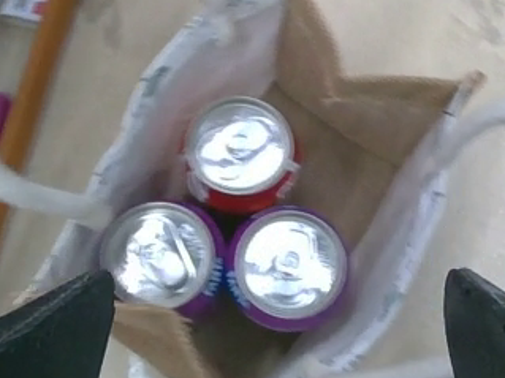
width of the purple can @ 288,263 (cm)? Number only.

6.1

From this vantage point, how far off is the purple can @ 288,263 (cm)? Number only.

31.0

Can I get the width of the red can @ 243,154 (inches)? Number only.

2.3

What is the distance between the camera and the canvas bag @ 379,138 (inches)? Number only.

14.9

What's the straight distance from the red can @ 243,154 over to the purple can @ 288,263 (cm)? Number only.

6.1

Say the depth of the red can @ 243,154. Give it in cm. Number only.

32.1

